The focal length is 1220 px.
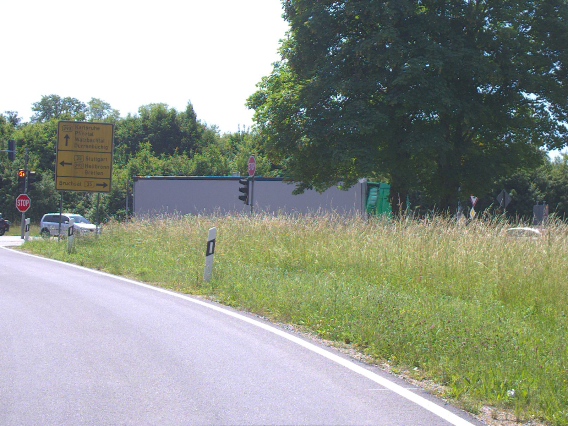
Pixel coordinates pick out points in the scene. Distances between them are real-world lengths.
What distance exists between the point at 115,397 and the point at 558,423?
3241mm

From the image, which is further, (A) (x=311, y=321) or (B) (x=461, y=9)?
(B) (x=461, y=9)

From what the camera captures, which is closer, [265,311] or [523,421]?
[523,421]

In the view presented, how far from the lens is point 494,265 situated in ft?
56.6

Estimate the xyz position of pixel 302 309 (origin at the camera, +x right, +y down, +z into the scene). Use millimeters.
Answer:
(233, 1215, 15502)

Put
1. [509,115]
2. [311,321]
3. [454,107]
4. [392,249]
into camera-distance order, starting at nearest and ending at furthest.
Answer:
1. [311,321]
2. [392,249]
3. [454,107]
4. [509,115]

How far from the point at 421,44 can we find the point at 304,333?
26.1 meters

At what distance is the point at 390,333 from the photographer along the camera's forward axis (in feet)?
40.6

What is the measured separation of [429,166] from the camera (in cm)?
4066

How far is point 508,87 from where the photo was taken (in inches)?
1614

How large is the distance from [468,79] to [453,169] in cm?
299

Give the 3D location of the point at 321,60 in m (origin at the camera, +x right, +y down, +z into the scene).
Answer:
(1.32, -5.29, 42.60)

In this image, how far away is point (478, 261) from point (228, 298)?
3689mm

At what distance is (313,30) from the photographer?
3912cm

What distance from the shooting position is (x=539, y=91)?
43.9 m

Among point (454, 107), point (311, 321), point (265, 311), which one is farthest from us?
point (454, 107)

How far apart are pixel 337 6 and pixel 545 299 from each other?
25.4 metres

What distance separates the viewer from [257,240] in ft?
90.0

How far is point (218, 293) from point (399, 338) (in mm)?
7331

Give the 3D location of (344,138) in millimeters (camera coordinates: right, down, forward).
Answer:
(1885, -2275, 37613)

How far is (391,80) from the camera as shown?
37799 mm

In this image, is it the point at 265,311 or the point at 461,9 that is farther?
the point at 461,9

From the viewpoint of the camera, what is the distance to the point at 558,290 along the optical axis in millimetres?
15282
